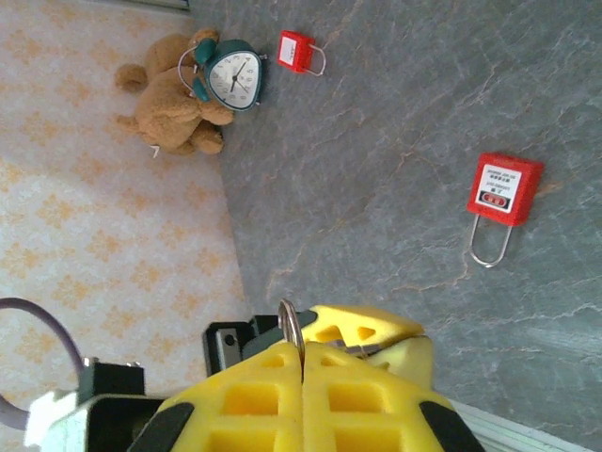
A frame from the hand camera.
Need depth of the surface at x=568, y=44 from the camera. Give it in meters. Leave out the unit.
0.232
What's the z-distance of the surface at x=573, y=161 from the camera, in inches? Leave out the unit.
9.4
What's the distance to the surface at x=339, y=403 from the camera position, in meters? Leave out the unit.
0.071
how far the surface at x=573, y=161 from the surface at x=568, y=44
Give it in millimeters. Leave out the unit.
74
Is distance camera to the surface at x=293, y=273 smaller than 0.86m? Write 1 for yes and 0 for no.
1
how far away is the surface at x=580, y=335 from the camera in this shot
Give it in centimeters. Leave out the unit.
25.3
